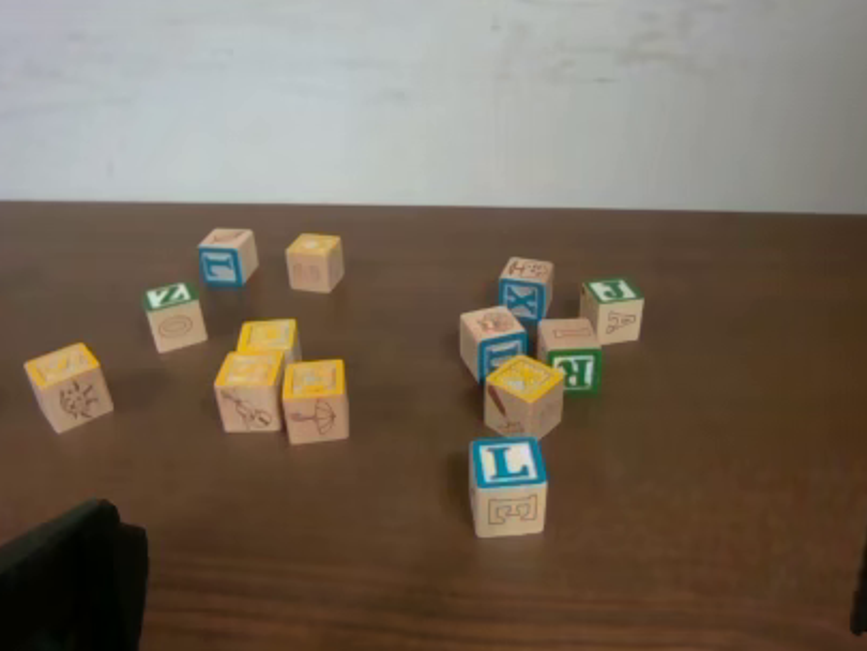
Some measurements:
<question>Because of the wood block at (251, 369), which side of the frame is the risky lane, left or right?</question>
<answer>Left.</answer>
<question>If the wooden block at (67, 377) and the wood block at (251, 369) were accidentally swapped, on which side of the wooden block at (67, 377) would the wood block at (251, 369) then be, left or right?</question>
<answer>Left.</answer>
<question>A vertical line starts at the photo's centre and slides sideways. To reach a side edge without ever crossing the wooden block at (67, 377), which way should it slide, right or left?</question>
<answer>Right.</answer>
